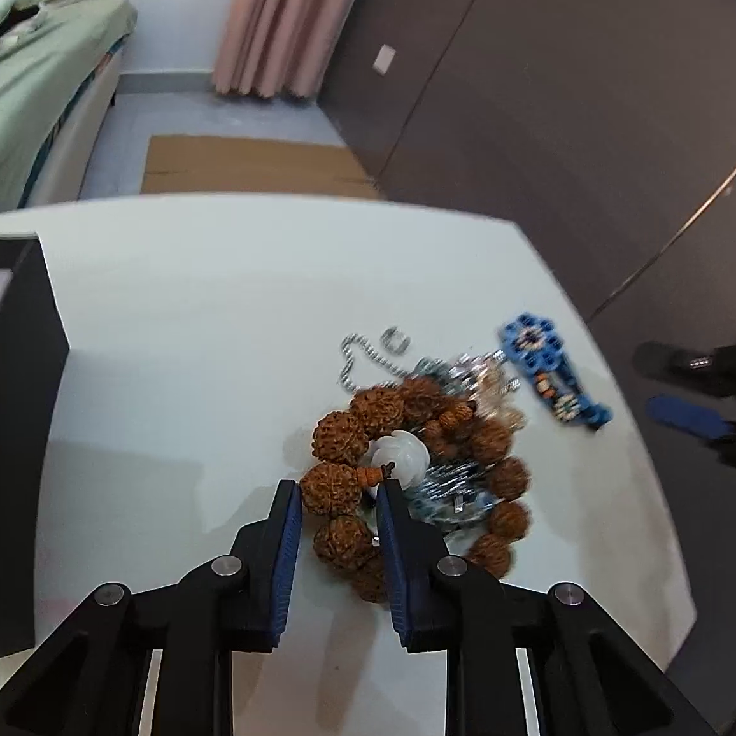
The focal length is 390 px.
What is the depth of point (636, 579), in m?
0.157
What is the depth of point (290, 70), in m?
1.106
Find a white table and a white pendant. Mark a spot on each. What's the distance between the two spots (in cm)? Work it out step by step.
White table: pixel (206, 303), depth ≈ 15.8 cm
White pendant: pixel (400, 454), depth ≈ 12.6 cm
Gap in the image plane ≈ 9.5 cm
Depth gap = 15.8 − 12.6 = 3.2 cm
Total distance = √(gap in the image plane² + depth gap²) = √(9.5² + 3.2²) = 10.0 cm
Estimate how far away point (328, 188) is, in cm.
97.8
